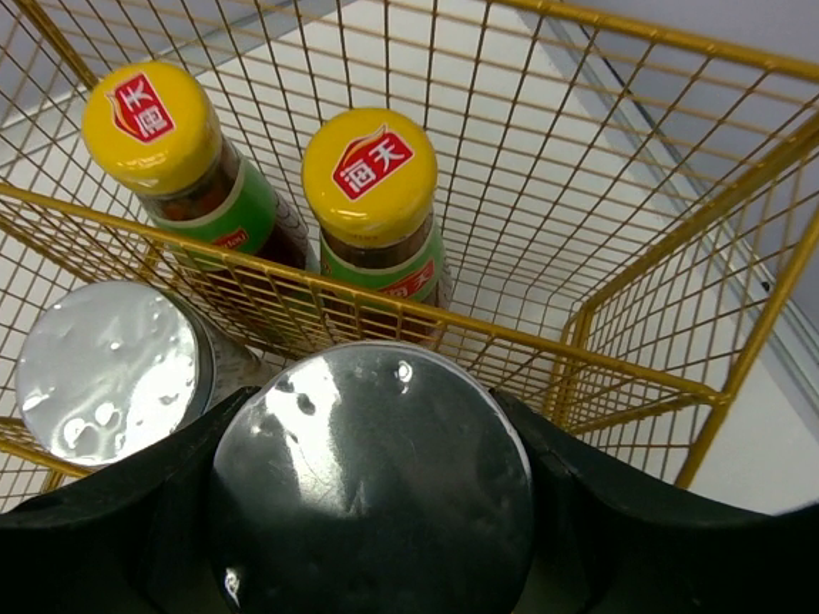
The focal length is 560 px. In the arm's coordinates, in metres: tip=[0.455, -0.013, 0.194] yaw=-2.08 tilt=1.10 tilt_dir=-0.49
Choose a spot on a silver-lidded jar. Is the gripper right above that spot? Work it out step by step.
Silver-lidded jar: pixel (371, 510)
Where the gripper would land: (372, 401)
Gap right in the picture ~ 0.004 m
Gap up in the picture ~ -0.023 m
Picture right, in the arm's axes = (cos(yaw), sin(yaw)) = (cos(-2.08), sin(-2.08)) = (-0.487, -0.873)
Picture up, in the arm's axes = (-sin(yaw), cos(yaw)) = (0.873, -0.487)
Move = gap right * picture right + gap up * picture up = 0.004 * (-0.487, -0.873) + (-0.023) * (0.873, -0.487) = (-0.022, 0.008) m
Target = tip + move = (0.455, -0.013) + (-0.022, 0.008) = (0.433, -0.005) m
Distance to move = sqrt((-0.022)**2 + 0.008**2) = 0.023 m
Lined up (within 0.02 m)? 0.023 >= 0.02, so no
